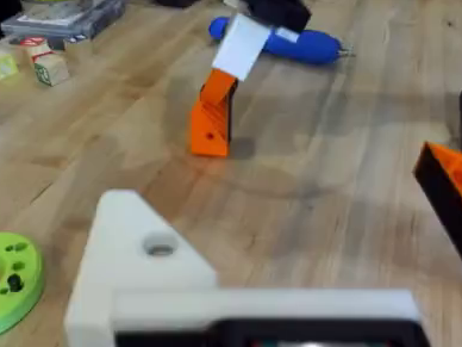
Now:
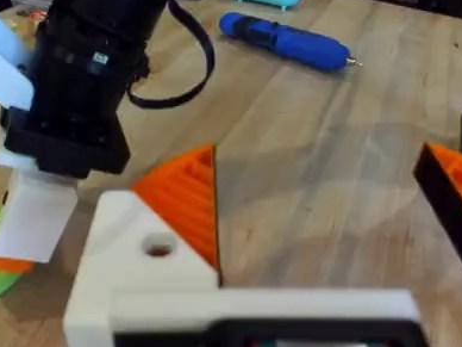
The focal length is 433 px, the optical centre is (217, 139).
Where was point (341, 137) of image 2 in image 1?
[339, 131]
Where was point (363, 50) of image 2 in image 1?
[355, 40]
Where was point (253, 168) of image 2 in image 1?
[253, 172]
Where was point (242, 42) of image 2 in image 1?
hidden
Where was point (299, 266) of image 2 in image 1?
[306, 265]
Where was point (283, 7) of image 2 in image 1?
hidden
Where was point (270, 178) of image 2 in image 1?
[271, 179]
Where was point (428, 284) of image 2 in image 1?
[436, 270]
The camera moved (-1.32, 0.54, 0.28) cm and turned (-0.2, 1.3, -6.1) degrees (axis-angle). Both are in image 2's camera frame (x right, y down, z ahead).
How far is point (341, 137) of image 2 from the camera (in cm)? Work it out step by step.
In image 1: (339, 131)
Lens distortion: small
Without the rotation = (339, 131) rotated by (0.2, -1.3, 6.1) degrees = (329, 142)
Parallax in x = 329 - 341 = -12 px
Pixels from centre = 329 - 217 = 112 px
Depth = (focal length * move right - pixels from centre * move ahead) / parallax = (433 * (-1.32) - 112 * 0.28) / (-12) = (-571.56 - 31.36) / (-12) = -602.92 / (-12) = 50.2 cm
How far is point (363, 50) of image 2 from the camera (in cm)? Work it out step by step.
In image 1: (355, 40)
Lens distortion: small
Without the rotation = (355, 40) rotated by (0.2, -1.3, 6.1) degrees = (354, 54)
Parallax in x = 354 - 363 = -9 px, too small to triangulate
Depth ~ 69.3 cm
